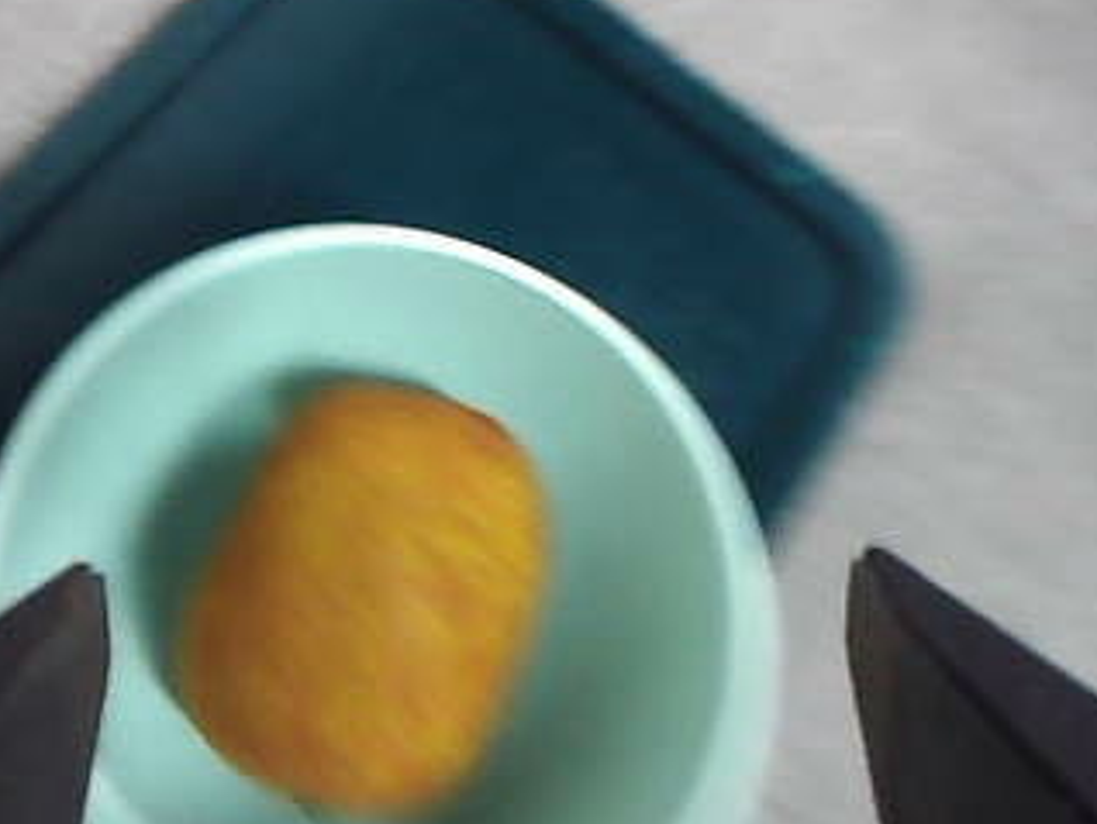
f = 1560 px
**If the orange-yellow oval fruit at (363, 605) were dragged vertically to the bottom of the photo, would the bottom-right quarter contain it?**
No.

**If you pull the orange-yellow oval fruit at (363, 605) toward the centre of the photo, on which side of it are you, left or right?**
Right.

